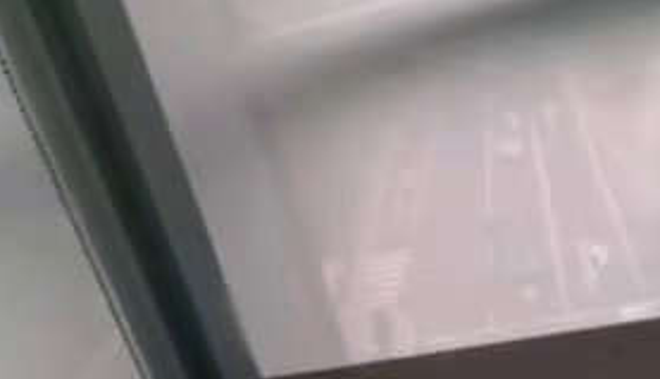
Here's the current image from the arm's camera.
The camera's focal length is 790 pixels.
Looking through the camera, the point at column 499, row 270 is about 637 mm away.
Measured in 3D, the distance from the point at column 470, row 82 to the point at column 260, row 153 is 174 mm.
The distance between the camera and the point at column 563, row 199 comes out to 608 mm.
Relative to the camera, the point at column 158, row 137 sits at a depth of 629 mm.
